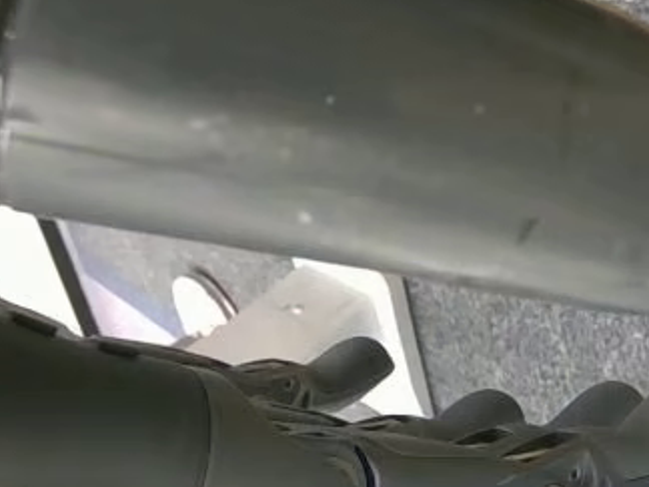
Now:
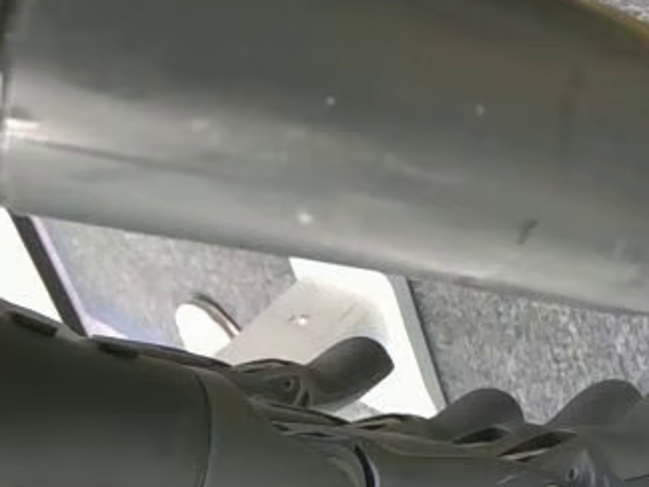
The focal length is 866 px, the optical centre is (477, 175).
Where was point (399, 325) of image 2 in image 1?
[393, 328]
